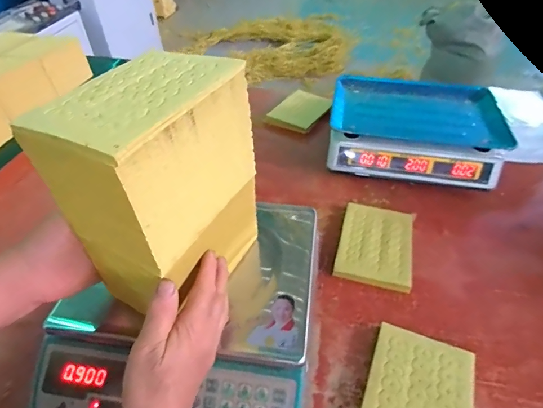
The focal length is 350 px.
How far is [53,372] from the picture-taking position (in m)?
0.400

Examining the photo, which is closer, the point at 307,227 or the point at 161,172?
the point at 161,172

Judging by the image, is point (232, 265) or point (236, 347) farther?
point (232, 265)

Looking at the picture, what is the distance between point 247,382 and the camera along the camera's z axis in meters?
0.376

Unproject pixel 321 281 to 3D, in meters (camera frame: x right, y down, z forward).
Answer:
(0.079, 0.121, 0.554)

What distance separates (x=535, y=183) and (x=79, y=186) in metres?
0.806

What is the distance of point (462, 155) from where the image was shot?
64.2 centimetres

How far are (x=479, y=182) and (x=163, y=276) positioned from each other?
598 mm

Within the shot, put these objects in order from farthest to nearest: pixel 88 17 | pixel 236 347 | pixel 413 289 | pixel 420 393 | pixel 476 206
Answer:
pixel 88 17 > pixel 476 206 > pixel 413 289 > pixel 420 393 > pixel 236 347

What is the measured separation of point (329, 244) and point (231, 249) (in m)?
0.232

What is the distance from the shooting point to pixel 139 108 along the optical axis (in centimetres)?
27.3

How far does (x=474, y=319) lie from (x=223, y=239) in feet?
1.209

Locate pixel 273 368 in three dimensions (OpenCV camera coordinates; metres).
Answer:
(0.002, 0.174, 0.374)

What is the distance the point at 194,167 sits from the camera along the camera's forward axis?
31.1 cm

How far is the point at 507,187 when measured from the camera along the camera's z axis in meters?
0.701

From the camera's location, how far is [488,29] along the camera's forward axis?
6.599 ft

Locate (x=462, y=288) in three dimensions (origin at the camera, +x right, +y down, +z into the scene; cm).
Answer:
(28.3, 12.6, 52.6)

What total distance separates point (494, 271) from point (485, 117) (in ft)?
1.032

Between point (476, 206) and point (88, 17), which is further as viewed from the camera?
point (88, 17)

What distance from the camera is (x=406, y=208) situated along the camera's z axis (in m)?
0.658

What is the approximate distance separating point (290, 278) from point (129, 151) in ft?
0.943

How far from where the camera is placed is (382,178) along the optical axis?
0.710m

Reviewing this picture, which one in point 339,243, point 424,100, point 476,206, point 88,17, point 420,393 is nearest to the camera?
point 420,393
